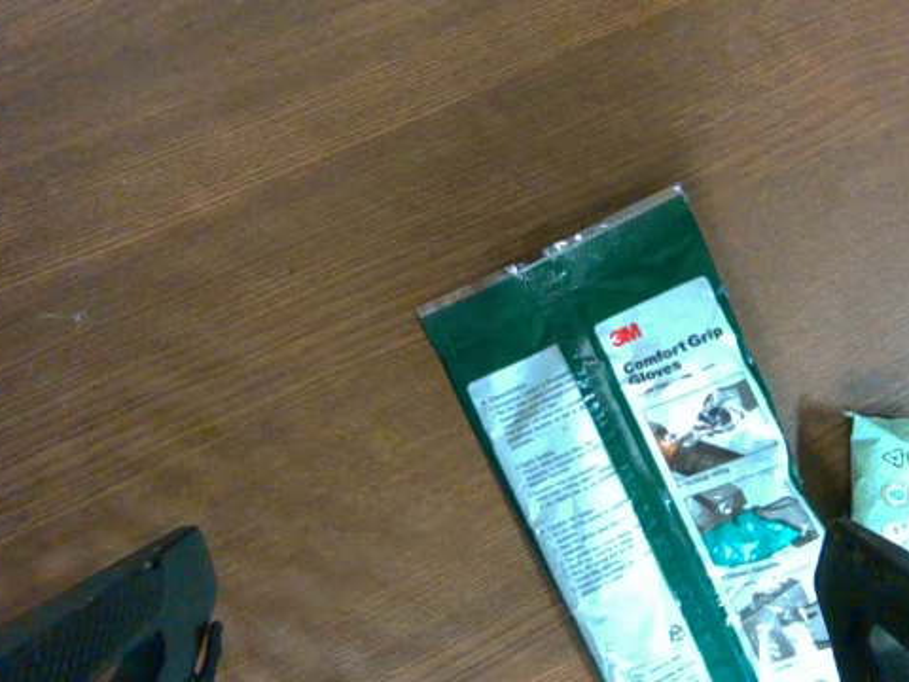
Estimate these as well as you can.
* **the green packet located at (603, 372) left/right of gripper:** right
